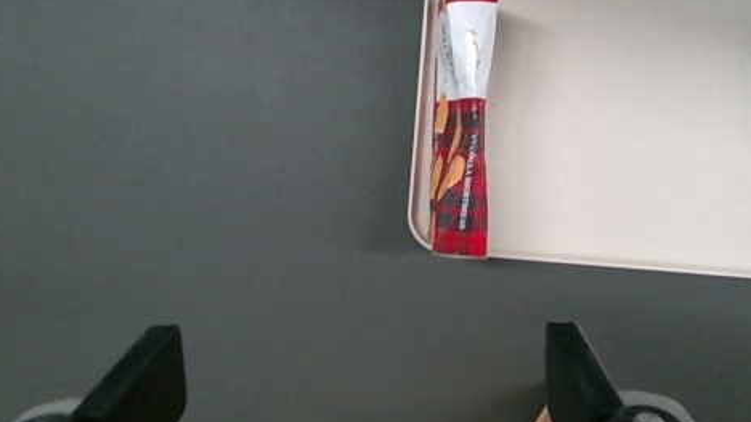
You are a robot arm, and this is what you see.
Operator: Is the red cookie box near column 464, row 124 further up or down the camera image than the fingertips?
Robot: Up
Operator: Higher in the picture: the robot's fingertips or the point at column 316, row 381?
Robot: The robot's fingertips
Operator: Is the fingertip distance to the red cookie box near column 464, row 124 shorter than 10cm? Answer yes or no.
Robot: No
